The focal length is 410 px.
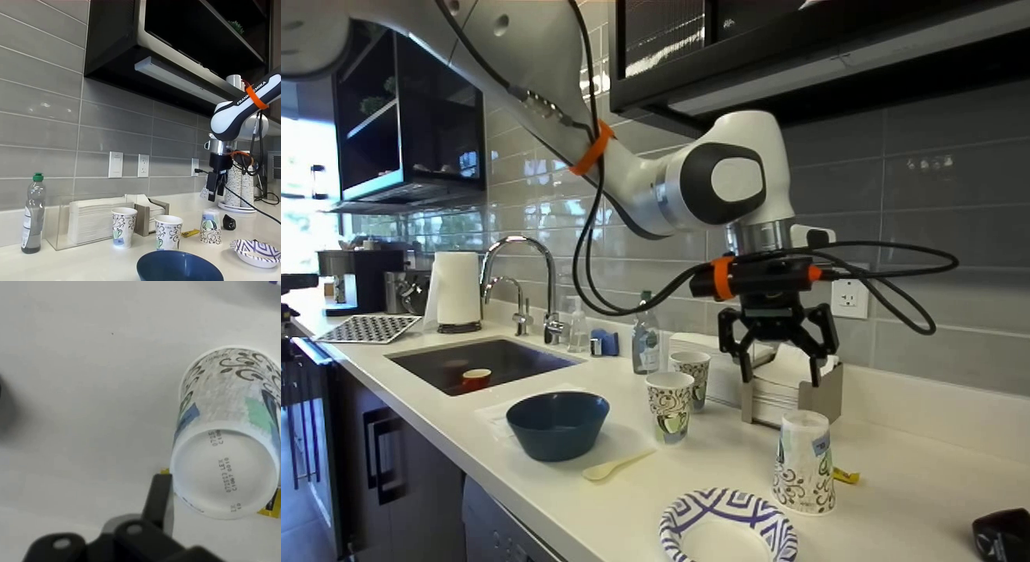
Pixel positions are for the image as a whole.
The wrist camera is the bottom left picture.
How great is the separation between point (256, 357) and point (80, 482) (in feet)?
0.654

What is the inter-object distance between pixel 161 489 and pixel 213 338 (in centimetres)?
18.0

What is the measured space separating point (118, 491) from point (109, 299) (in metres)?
0.169

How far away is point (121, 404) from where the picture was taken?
0.338 m

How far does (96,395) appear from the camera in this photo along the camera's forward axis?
0.340 m

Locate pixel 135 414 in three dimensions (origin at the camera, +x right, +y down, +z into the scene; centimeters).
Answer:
(-0.3, -0.6, 33.9)

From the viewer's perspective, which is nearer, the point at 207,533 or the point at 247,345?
the point at 247,345

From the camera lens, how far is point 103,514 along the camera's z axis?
395mm

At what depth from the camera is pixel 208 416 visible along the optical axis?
0.214 metres

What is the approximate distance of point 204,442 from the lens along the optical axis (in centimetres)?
21.2

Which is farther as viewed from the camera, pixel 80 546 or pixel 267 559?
pixel 267 559

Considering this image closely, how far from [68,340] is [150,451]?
11.0 cm

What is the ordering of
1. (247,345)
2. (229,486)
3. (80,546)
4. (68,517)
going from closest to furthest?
(80,546) → (229,486) → (247,345) → (68,517)

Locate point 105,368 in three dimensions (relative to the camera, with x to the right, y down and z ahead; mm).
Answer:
(-26, -41, 328)

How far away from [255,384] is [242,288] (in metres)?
0.073

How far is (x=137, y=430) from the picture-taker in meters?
0.345

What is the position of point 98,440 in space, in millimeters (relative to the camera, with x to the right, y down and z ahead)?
(-35, 16, 359)

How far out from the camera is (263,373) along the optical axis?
0.263m

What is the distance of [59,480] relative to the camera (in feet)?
1.280

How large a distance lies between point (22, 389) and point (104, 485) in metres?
0.107

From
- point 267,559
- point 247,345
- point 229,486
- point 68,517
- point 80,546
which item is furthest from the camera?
point 68,517

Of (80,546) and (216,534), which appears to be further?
(216,534)

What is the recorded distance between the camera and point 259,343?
0.940 ft
